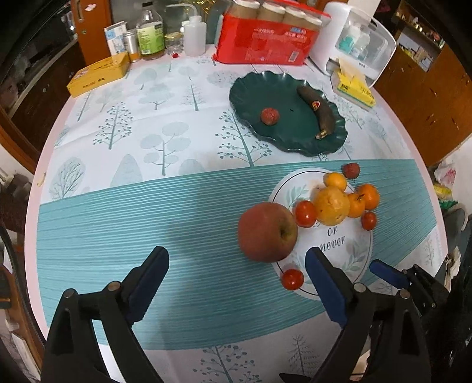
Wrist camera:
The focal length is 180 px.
Q1. Estimate the distance from the camera to the blackened banana.
A1. 31.2 cm.

Q2. For the yellow pear and the lychee, which is farther from the camera?
A2. The lychee.

Q3. Please check if the red apple's width goes beyond 11 cm. Answer yes or no.
A3. No.

Q4. How much distance separates the camera from the white plate at (348,250)?
A4. 23.4 cm.

Q5. Checking: how far is the tomato at (292,279) from the dark green plate at (295,130)?
A5. 25.0 cm.

Q6. Depth reading at the tomato?
A6. 19.0 cm.

